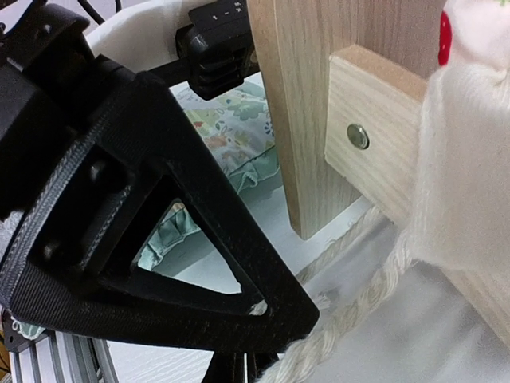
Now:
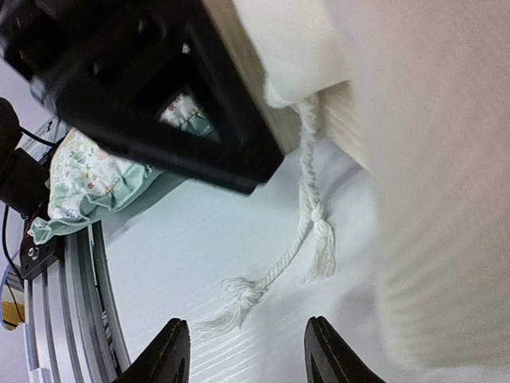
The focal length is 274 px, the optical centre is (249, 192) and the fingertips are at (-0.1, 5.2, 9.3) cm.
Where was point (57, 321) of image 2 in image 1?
out of view
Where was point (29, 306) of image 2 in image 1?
[16, 373]
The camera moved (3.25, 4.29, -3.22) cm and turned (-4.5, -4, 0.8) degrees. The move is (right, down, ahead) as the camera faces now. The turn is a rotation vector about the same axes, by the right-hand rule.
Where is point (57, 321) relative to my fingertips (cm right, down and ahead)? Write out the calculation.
In image 1: out of view, so can't triangulate
Depth ≈ 17.4 cm
Right of the camera ≈ -16.1 cm
Down from the camera ≈ 10.9 cm
From the fingertips = (right, down, depth) - fingertips = (-16.1, 10.9, 17.4) - (-0.1, 5.2, 9.3) = (-16.0, 5.7, 8.1) cm
Between the fingers? no
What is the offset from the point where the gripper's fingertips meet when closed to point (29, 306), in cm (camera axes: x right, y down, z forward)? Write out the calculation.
In image 1: (16, 373)
Lens distortion: too large to triangulate
Depth ≈ 19.4 cm
Right of the camera ≈ -21.7 cm
Down from the camera ≈ 11.2 cm
From the fingertips = (right, down, depth) - fingertips = (-21.7, 11.2, 19.4) - (-0.1, 5.2, 9.3) = (-21.6, 6.0, 10.1) cm
Between the fingers? no
